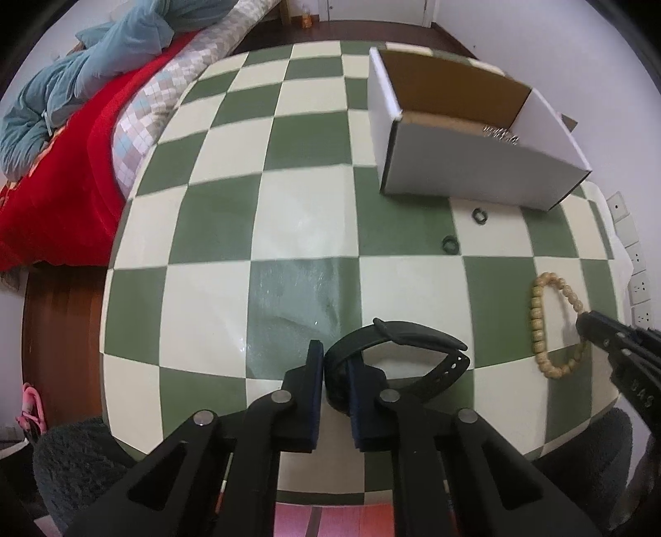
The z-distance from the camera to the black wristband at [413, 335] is 11.5 cm.
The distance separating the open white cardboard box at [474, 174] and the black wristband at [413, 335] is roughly 12.4 cm.
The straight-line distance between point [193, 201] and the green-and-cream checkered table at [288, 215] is 9.2 cm.
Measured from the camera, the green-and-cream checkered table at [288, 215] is 17.9 cm away.
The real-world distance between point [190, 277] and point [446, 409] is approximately 20.3 cm.
